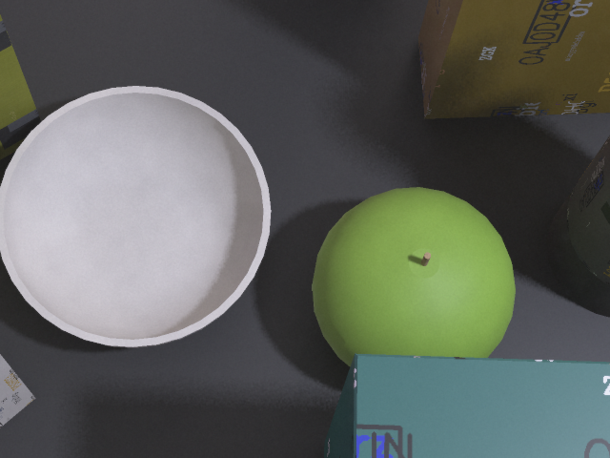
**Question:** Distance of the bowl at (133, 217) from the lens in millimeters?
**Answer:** 597

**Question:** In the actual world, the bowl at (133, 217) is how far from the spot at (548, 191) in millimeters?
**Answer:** 180

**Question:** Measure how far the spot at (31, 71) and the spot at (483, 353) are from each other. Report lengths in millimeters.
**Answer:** 237

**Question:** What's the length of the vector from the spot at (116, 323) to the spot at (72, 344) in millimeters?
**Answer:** 24

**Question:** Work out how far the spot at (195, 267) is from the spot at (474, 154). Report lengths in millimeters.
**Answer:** 132

